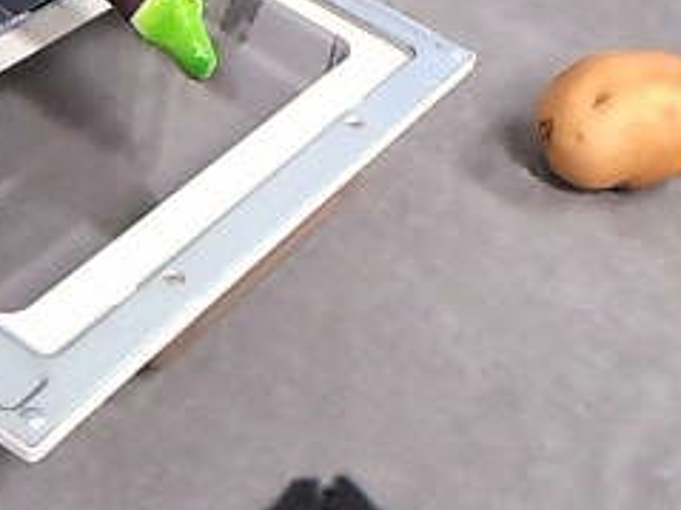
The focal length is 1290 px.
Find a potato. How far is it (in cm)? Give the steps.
Position in the image: (631, 118)
Endpoints: (633, 52), (633, 186)
Size in pixels = 186 - 52 = 134 px
Physical size ~ 6.0 cm
Depth = focal length * physical size / size in pixels = 1290 * 6.0 / 134 = 57.8 cm
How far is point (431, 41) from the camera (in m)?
0.566
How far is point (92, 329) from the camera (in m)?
0.408
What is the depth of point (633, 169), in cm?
57.7
